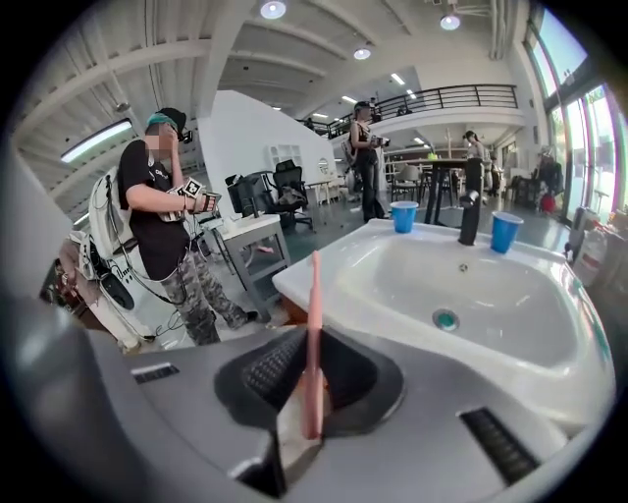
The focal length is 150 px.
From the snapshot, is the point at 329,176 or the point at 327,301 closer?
the point at 327,301

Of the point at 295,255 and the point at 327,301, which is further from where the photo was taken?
the point at 295,255

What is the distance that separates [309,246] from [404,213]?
54.11 inches

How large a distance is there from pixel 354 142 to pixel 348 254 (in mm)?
1844

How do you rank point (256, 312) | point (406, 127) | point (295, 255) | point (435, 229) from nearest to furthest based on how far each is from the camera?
point (435, 229), point (256, 312), point (295, 255), point (406, 127)

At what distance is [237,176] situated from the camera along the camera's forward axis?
7.470 ft

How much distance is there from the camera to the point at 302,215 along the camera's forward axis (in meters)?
2.728

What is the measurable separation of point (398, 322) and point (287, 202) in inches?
89.49

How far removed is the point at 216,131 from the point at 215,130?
0.089 feet

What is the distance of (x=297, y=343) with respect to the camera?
0.093m

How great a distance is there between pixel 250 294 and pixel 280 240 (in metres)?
0.452

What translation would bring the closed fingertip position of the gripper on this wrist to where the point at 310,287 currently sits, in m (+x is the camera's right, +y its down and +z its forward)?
(-0.003, 0.012, 0.152)

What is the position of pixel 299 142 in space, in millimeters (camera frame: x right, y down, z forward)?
(-470, -3074, 3643)

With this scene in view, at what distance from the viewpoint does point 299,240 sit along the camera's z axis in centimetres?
193.5

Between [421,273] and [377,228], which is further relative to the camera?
[377,228]

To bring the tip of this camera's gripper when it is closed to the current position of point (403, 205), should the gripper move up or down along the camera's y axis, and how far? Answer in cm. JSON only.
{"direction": "up", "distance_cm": 17.4}

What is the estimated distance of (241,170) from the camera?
2717 millimetres

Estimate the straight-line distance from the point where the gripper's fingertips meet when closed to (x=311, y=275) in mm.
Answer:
184

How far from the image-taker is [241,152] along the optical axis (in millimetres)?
2595

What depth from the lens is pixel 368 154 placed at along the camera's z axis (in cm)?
159.7

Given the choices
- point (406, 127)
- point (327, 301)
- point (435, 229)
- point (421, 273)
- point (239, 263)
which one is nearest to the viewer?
point (327, 301)

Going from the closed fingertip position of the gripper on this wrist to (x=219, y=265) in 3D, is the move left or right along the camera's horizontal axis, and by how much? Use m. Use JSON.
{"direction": "left", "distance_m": 1.740}

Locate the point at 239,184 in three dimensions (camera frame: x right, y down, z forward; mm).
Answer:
(-1292, -1131, 2215)

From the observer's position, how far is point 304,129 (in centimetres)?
365.9

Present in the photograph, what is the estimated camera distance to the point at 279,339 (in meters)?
0.083

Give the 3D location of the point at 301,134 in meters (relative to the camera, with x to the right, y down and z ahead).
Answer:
(-0.422, -3.390, 3.620)

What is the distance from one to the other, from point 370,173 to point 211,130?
9.434 feet
